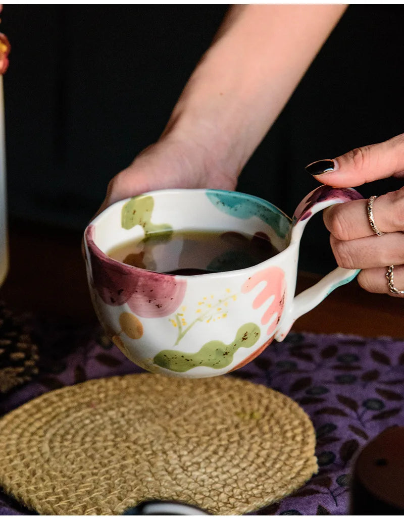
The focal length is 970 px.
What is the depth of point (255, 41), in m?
0.620
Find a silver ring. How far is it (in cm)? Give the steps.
Location: (371, 215)
Edges: (370, 197), (378, 236)
Span in pixels = √((378 - 370)² + (236 - 197)²) = 40 px
True span ≈ 1.9 cm
Depth = focal length × true span / span in pixels = 970 × 1.9 / 40 = 46.1 cm
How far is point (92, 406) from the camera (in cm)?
54.9
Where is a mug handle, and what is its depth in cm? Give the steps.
Location: (333, 276)
Edges: (281, 341), (330, 186)
Span in pixels = √((330 - 281)² + (341 - 186)²) = 163 px
True span ≈ 8.0 cm
Depth = focal length × true span / span in pixels = 970 × 8.0 / 163 = 47.6 cm
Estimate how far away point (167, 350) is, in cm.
44.4
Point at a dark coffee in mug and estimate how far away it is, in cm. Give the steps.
Location: (196, 252)
Edges: (108, 254), (277, 249)
Span in pixels = √((277 - 108)² + (254 - 249)²) = 169 px
True span ≈ 8.9 cm
Depth = focal length × true span / span in pixels = 970 × 8.9 / 169 = 51.1 cm
